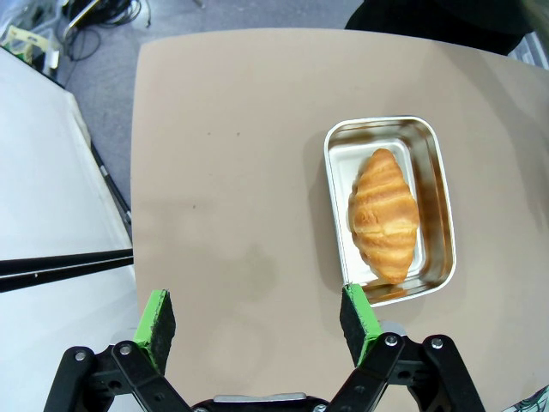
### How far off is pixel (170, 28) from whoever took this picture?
125.2 cm from the camera.

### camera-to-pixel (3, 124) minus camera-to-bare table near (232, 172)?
Approximately 31.5 cm.

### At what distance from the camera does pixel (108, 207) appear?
It's about 116.2 cm away.

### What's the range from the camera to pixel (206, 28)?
Close to 124.8 cm.

